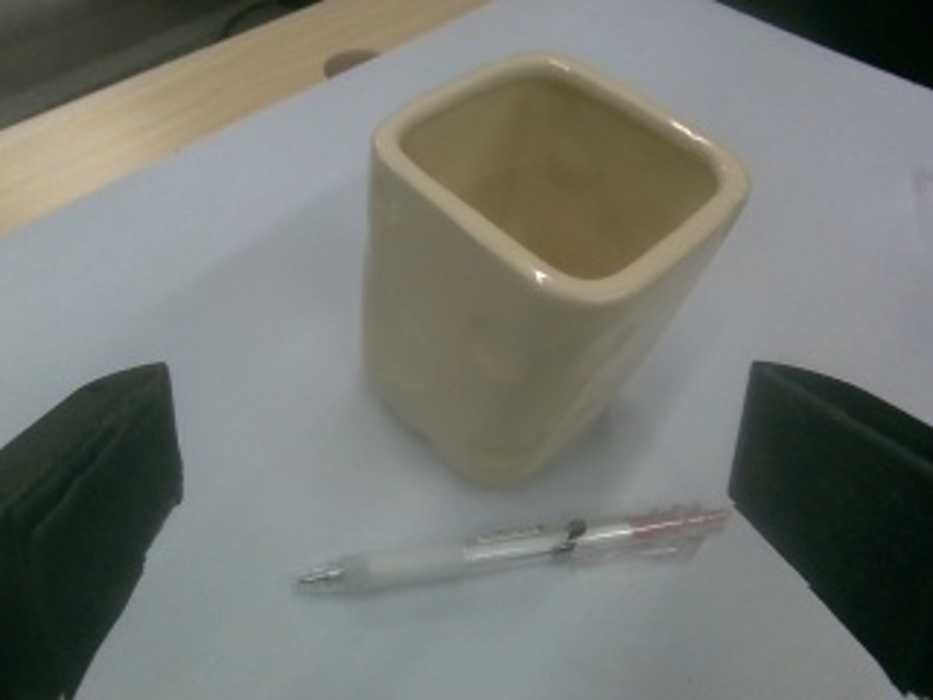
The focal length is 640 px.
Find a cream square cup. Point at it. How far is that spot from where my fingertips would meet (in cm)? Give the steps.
Where the fingertips would meet: pixel (448, 392), depth ≈ 11.4 cm
Cream square cup: pixel (555, 196), depth ≈ 21.6 cm
Ahead = object depth - fingertip depth = 21.6 - 11.4 = 10.2 cm
Right of the fingertips ≈ 4.6 cm
Down from the fingertips ≈ -6.0 cm
Distance = sqrt(ahead^2 + right^2 + down^2) = sqrt(10.2^2 + 4.6^2 + (-6.0)^2) = 12.7 cm
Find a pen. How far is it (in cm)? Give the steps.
Pixel: (663, 532)
Edge pixels: (295, 581), (720, 525)
Apparent size = sqrt((720 - 295)^2 + (581 - 525)^2) = 429 px
Physical size ≈ 14.8 cm
Distance from the camera = focal length * physical size / apparent size = 640 * 14.8 / 429 = 22.1 cm
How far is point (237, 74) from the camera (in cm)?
39.9
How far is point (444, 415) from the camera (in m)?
0.199
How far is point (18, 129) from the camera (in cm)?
34.9
